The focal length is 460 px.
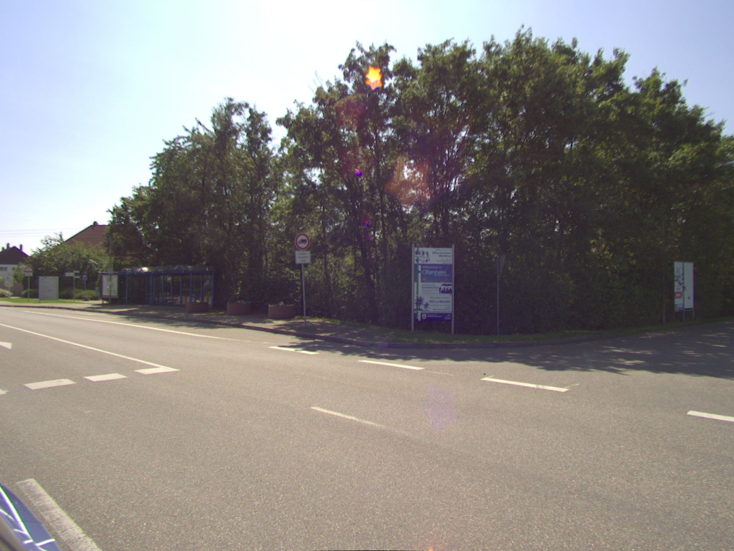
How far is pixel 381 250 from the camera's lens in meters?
19.2

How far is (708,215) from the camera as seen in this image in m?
25.7

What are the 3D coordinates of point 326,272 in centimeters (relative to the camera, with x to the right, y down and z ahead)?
(-193, -15, 2201)

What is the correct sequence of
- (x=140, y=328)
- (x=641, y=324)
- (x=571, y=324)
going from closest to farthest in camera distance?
1. (x=140, y=328)
2. (x=571, y=324)
3. (x=641, y=324)

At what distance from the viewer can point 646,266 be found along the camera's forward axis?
20045 mm

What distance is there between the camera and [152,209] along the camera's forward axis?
30.0 meters

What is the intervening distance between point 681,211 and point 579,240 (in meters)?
13.2

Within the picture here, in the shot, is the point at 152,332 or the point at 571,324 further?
the point at 571,324

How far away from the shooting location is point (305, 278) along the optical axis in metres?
24.9

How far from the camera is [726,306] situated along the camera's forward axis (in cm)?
3216

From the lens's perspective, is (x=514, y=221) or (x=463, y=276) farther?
(x=514, y=221)

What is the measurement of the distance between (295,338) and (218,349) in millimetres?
3455

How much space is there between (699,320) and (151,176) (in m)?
34.1

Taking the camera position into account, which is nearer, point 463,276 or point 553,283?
point 463,276

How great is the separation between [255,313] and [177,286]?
14.6 m

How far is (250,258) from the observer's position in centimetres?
2749

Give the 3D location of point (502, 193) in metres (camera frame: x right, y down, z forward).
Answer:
(5.14, -3.03, 17.33)

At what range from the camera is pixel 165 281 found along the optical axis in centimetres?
3777

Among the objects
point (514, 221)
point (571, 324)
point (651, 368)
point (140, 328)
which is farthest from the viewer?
point (571, 324)

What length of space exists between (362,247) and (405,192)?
16.6ft

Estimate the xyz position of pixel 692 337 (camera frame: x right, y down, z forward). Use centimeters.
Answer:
(1171, 216, 1638)

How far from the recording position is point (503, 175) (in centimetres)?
1483

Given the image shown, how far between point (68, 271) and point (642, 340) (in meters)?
68.4
